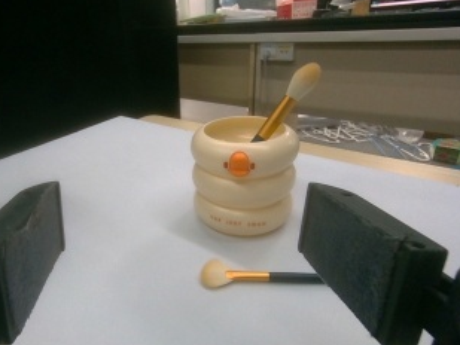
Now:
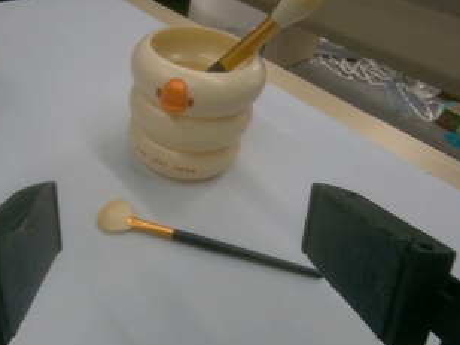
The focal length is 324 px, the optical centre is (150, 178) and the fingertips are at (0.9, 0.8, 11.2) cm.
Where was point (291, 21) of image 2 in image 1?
[301, 95]
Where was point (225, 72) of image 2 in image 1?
[265, 140]
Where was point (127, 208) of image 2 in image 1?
[222, 265]
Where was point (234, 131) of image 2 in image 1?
[287, 183]
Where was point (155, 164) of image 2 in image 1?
[230, 226]
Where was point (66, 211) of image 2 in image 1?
[169, 280]
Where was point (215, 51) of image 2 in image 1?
[247, 131]
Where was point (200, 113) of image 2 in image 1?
[260, 174]
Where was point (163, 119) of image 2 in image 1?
[229, 186]
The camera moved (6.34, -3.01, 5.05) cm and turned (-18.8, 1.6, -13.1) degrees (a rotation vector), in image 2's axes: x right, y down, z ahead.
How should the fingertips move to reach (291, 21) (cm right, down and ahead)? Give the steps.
Same point in image 1: (301, 95)
Lens distortion: small
Corrected for the turn = (301, 95) rotated by (18.8, -1.6, 13.1) degrees = (339, 13)
Shift in x = 339 - 291 = 48 px
Pixels from centre = 339 - 150 = 189 px
Depth = (focal length × move right - pixels from centre × move ahead) / shift = (324 × 6.34 - 189 × 5.05) / 48 = (2054.16 - 954.45) / 48 = 1099.71 / 48 = 22.9 cm
Right of the camera = (x - centre x) × depth / focal length = (291 - 150) × 22.9 / 324 = 10.0 cm
Down from the camera = (y - centre y) × depth / focal length = (21 - 178) × 22.9 / 324 = -11.1 cm
Offset = (right, down, depth) - fingertips = (10.0, -11.1, 22.9) - (0.9, 0.8, 11.2) = (9.1, -11.9, 11.7) cm
Between the fingers? no
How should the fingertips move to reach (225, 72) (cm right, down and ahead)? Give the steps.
Same point in image 1: (265, 140)
Lens distortion: small
Corrected for the turn = (265, 140) rotated by (18.8, -1.6, 13.1) degrees = (283, 55)
Shift in x = 283 - 225 = 58 px
Pixels from centre = 283 - 150 = 133 px
Depth = (focal length × move right - pixels from centre × move ahead) / shift = (324 × 6.34 - 133 × 5.05) / 58 = (2054.16 - 671.65) / 58 = 1382.51 / 58 = 23.8 cm
Right of the camera = (x - centre x) × depth / focal length = (225 - 150) × 23.8 / 324 = 5.5 cm
Down from the camera = (y - centre y) × depth / focal length = (72 - 178) × 23.8 / 324 = -7.8 cm
Offset = (right, down, depth) - fingertips = (5.5, -7.8, 23.8) - (0.9, 0.8, 11.2) = (4.6, -8.6, 12.6) cm
Between the fingers? no
